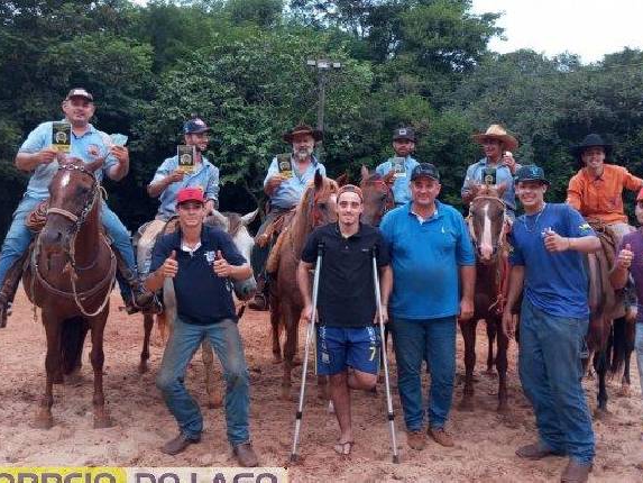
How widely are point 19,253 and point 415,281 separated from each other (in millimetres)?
3946

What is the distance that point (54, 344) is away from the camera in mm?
6655

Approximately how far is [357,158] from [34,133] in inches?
793

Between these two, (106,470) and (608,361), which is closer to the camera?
(106,470)

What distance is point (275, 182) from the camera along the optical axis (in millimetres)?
8032

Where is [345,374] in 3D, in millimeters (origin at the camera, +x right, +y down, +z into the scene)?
(206, 1156, 5742)

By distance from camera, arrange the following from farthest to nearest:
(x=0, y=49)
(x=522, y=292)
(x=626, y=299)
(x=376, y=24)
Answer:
(x=376, y=24)
(x=0, y=49)
(x=626, y=299)
(x=522, y=292)

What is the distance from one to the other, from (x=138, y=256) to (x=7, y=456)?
2.55 m

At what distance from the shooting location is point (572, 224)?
551cm

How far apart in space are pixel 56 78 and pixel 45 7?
2.81 m

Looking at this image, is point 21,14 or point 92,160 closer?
point 92,160

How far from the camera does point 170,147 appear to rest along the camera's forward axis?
84.4 feet

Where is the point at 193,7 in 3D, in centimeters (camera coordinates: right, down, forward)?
(-680, -1247, 3548)

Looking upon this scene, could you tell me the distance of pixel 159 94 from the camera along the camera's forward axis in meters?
25.5

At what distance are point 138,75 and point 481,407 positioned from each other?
22610mm

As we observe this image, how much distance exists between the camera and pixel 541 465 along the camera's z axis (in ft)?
18.6

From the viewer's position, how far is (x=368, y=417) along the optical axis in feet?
22.9

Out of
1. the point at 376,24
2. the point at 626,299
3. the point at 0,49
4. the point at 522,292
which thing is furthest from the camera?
the point at 376,24

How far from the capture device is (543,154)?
2512 centimetres

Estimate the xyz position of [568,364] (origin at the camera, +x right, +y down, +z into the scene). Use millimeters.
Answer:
(2035, 1013, 5381)

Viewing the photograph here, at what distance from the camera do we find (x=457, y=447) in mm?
6046

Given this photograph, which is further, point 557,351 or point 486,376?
point 486,376

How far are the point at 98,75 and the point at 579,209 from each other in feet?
69.8
